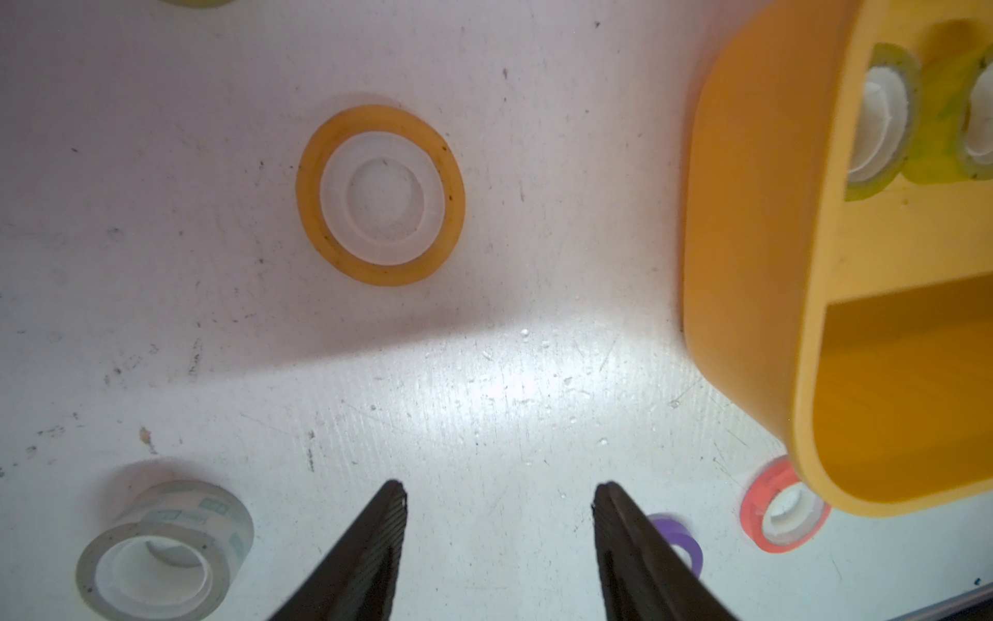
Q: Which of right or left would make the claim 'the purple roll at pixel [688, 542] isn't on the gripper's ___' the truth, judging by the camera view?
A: Left.
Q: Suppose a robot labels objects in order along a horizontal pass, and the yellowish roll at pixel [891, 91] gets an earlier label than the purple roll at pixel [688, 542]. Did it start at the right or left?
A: Right.
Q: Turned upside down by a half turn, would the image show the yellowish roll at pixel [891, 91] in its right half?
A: No.
